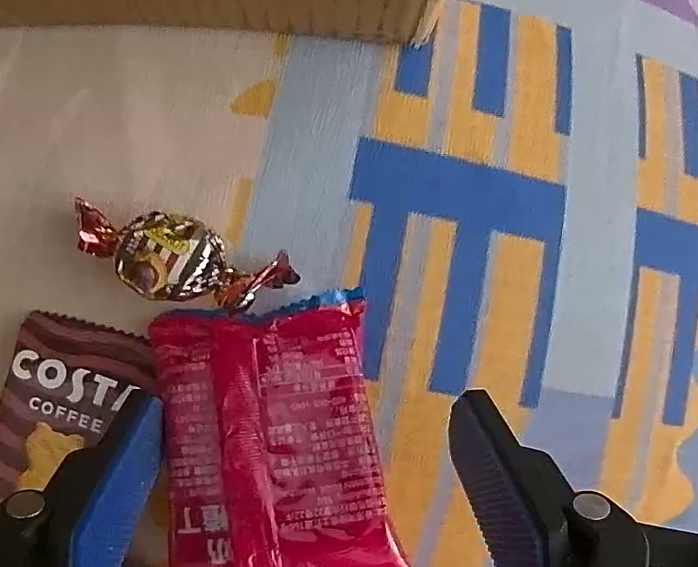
the twisted foil candy at (174, 259) depth from viewpoint: 12 centimetres.
the coffee biscuit packet at (57, 403) or the patterned cloth at (606, 19) nearer camera: The coffee biscuit packet.
the pink packet at (283, 464) depth estimate: 11 centimetres.
pixel (667, 490) distance from lens: 14 centimetres.
pixel (537, 202) distance from lens: 14 centimetres.
spatial distance the patterned cloth at (606, 19) to the twisted foil candy at (174, 259): 16 centimetres.
